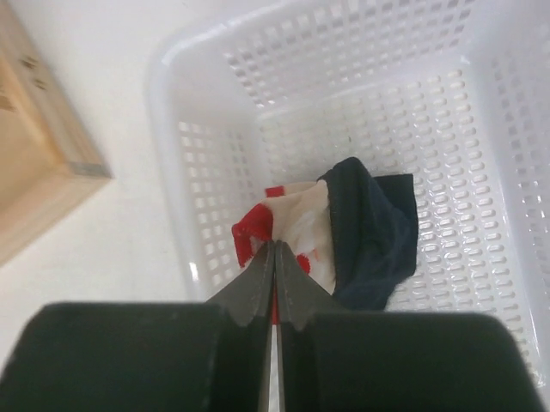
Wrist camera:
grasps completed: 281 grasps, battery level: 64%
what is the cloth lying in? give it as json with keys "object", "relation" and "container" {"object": "cloth", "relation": "in", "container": "white basket"}
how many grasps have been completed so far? 281 grasps
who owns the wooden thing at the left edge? can't tell from the photo
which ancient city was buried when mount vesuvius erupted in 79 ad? pompeii was buried by the eruption, along with nearby herculaneum.
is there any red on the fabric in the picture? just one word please yes
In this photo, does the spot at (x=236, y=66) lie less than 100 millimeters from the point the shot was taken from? No.
